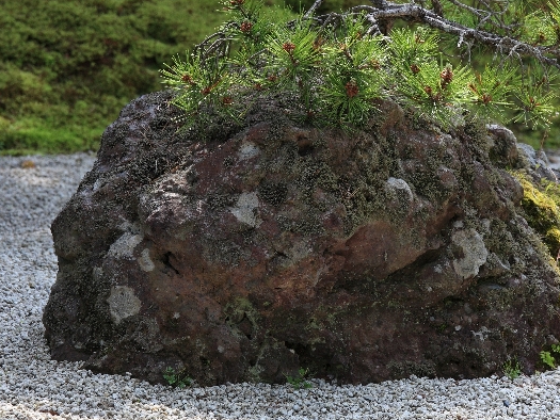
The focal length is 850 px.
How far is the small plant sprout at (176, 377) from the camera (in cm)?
444.9
